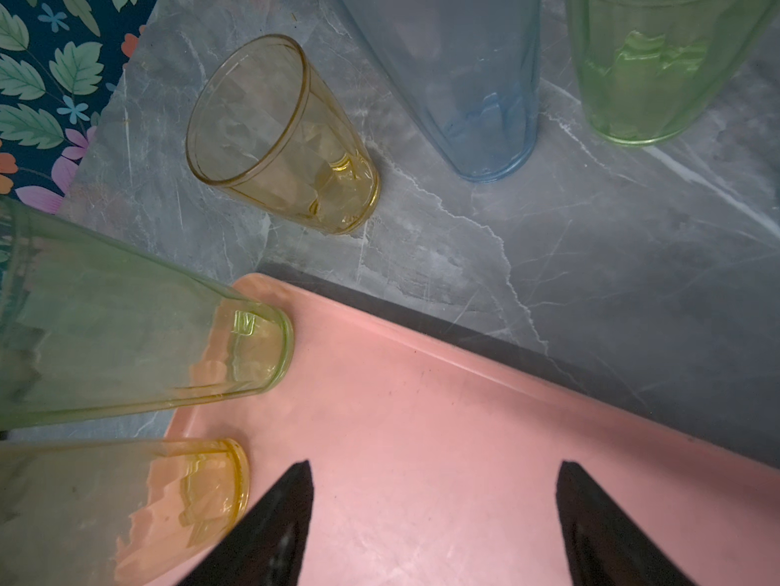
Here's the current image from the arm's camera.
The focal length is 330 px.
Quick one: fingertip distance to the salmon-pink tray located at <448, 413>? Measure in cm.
about 9 centimetres

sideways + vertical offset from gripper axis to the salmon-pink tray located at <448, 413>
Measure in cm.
right: 1 centimetre; down: 5 centimetres

